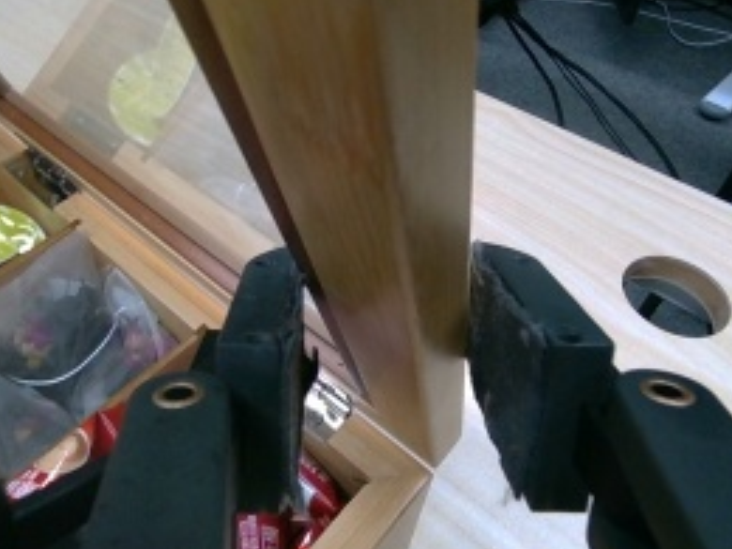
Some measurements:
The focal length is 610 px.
Which is nearer to us in this shot, the point at column 302, row 541 or the point at column 581, row 46? Answer: point at column 302, row 541
The point at column 40, row 412 or the point at column 592, row 395, farther from camera? Answer: point at column 40, row 412
Please tell me the depth of the point at column 696, row 254 as seen from the camera. In inches, please. Answer: 12.8
Depth of the point at column 175, row 432 from the viewer, in inches? Answer: 2.4
Is the separation between the point at column 617, row 449 and the camera under 5.9 inches? Answer: yes
